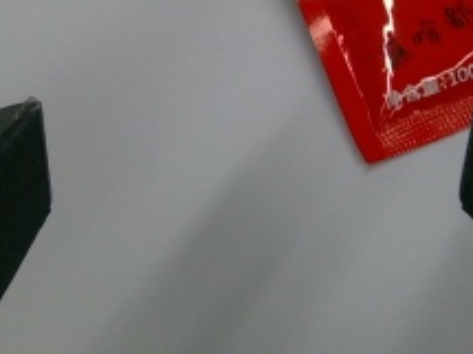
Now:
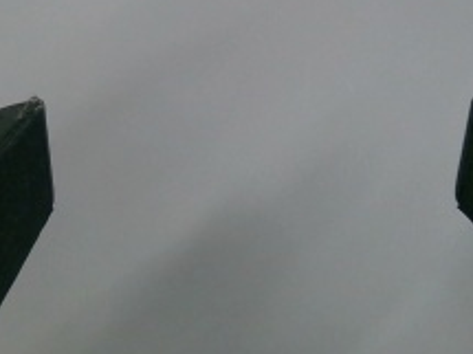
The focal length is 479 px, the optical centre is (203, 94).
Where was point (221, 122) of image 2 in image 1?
[71, 237]
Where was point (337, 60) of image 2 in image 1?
[183, 137]
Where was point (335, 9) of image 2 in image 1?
[177, 75]
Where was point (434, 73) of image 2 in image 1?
[280, 135]
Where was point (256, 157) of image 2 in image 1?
[109, 272]
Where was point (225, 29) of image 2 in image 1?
[67, 121]
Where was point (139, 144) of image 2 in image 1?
out of view
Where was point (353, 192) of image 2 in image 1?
[208, 294]
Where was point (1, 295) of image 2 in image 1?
on the gripper
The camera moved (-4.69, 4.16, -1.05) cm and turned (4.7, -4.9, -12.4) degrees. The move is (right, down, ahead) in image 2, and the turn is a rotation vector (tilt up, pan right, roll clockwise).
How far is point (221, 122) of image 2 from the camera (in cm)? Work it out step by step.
Match in image 1: (71, 237)
Lens distortion: small
With the camera's turn undone = (71, 237) rotated by (-4.7, 4.9, 12.4) degrees = (79, 249)
Parallax in x = 79 - 221 = -142 px
Pixels from centre = 79 - 203 = -124 px
Depth = (focal length × move right - pixels from centre × move ahead) / parallax = (479 × (-4.69) - (-124) × (-1.05)) / (-142) = (-2246.51 - 130.2) / (-142) = -2376.71 / (-142) = 16.7 cm
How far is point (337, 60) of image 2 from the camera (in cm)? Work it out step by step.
Match in image 1: (183, 137)
Lens distortion: small
With the camera's turn undone = (183, 137) rotated by (-4.7, 4.9, 12.4) degrees = (211, 176)
Parallax in x = 211 - 337 = -126 px
Pixels from centre = 211 - 203 = 8 px
Depth = (focal length × move right - pixels from centre × move ahead) / parallax = (479 × (-4.69) - 8 × (-1.05)) / (-126) = (-2246.51 - (-8.4)) / (-126) = -2238.11 / (-126) = 17.8 cm
